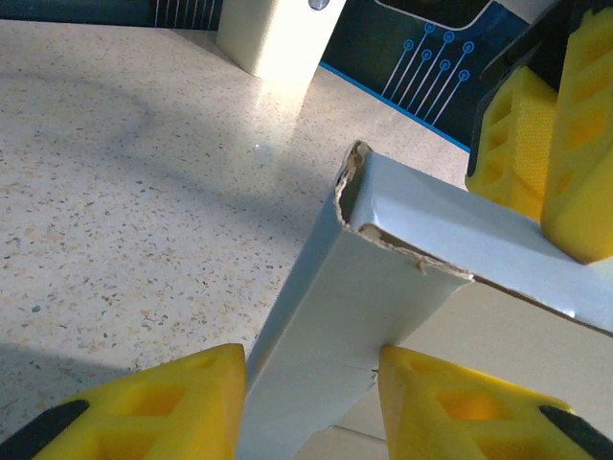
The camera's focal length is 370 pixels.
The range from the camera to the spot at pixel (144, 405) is 7.1 centimeters.
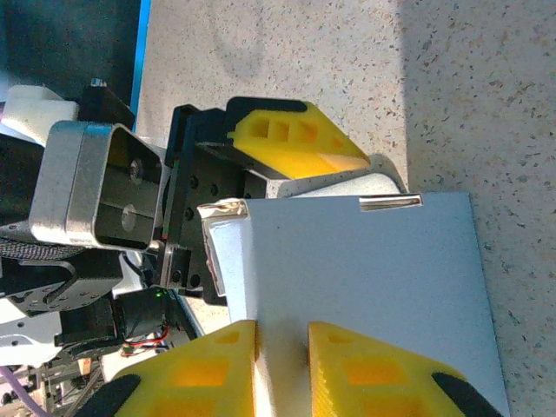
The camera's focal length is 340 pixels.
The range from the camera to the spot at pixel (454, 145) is 17.3 centimeters.
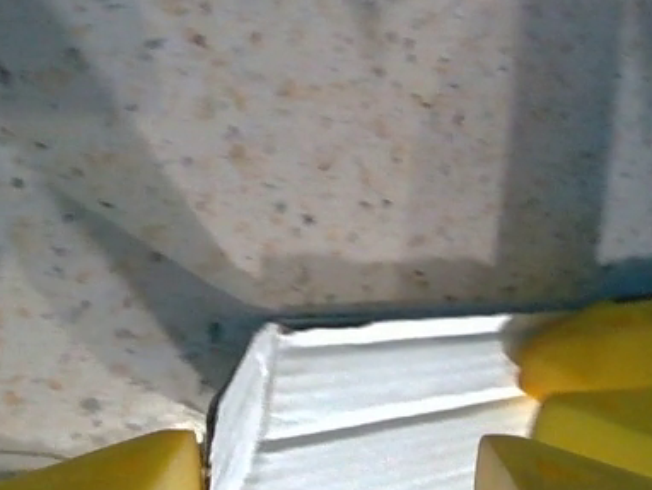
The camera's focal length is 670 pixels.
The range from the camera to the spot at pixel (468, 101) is 15.6 centimeters.
